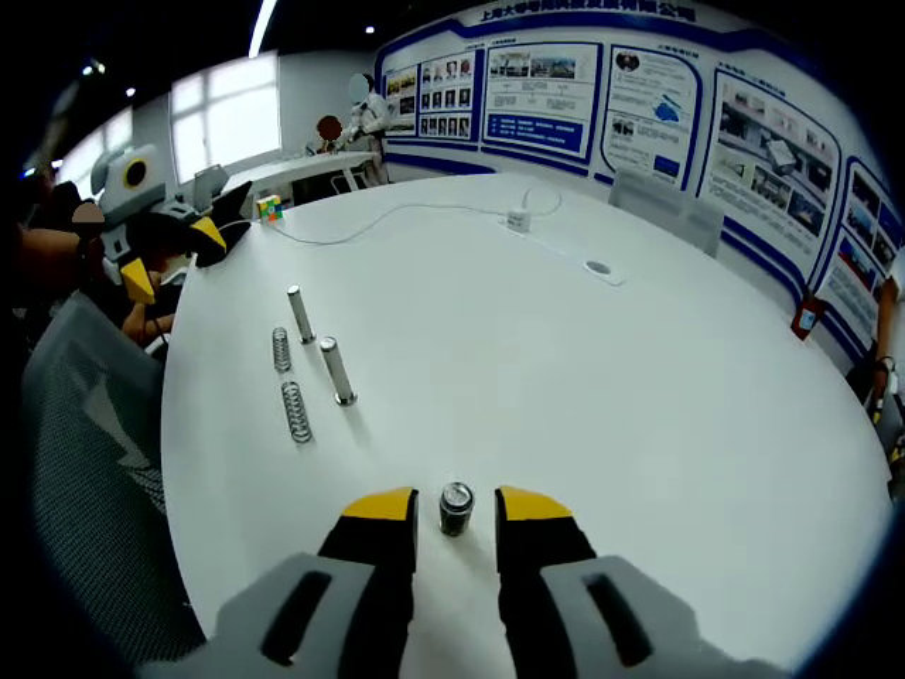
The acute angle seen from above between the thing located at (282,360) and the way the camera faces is 24°.
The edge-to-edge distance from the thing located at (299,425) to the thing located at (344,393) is 1.0 inches.
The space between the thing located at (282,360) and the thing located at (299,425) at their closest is 1.2 inches.
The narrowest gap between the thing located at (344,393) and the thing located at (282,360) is 2.6 inches.
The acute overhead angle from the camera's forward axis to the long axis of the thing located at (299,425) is 32°.
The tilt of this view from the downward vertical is 49°.
